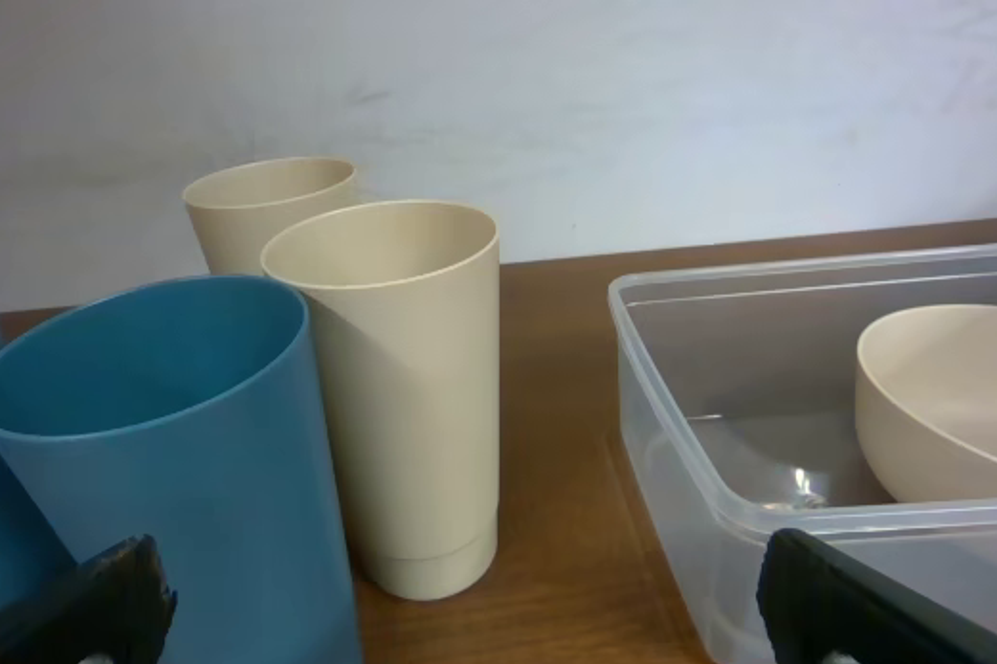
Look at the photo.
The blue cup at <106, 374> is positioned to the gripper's left.
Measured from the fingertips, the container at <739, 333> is 12.3 inches away.
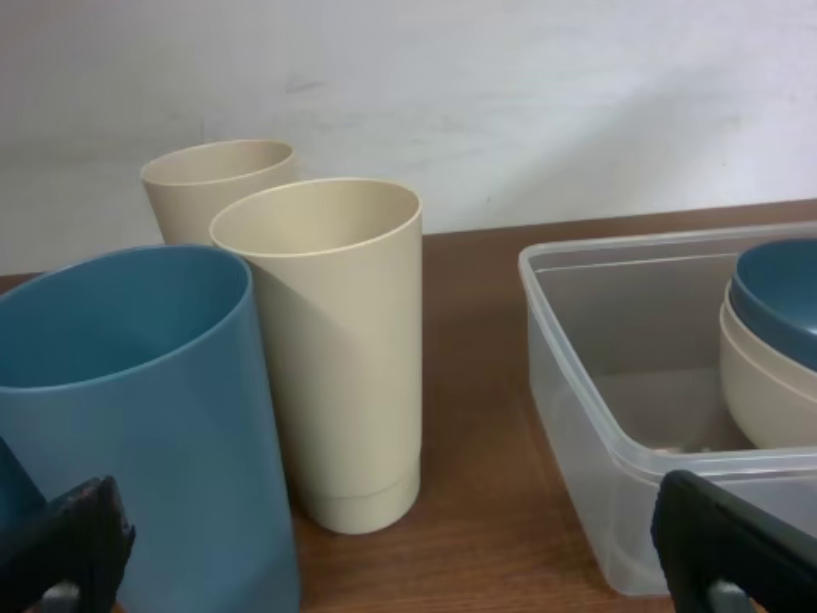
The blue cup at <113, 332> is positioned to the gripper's left.
